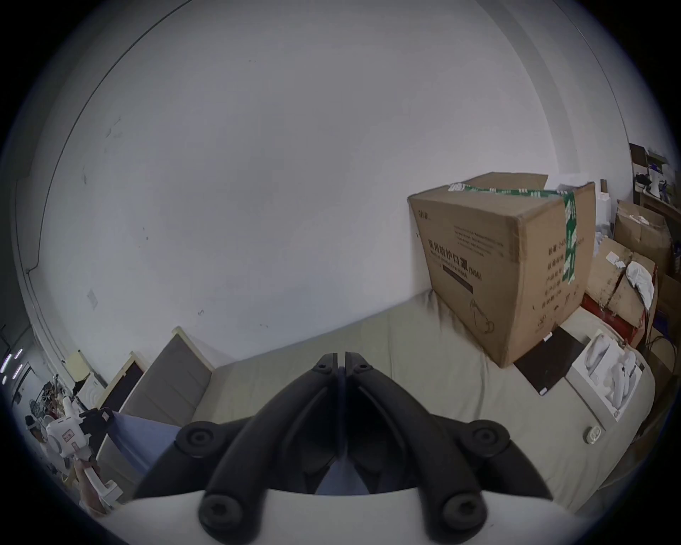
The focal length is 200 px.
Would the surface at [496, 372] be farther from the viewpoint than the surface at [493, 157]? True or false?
False
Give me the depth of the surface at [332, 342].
I'd estimate 96.9cm.
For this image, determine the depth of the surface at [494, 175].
Estimated at 69.8cm.
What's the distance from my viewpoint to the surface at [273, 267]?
Roughly 92.7cm from the viewpoint.
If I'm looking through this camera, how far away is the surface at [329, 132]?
Estimated at 72.5cm.
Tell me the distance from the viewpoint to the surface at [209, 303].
The depth is 97.2cm.
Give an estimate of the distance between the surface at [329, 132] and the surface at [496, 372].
Close to 110.3cm.
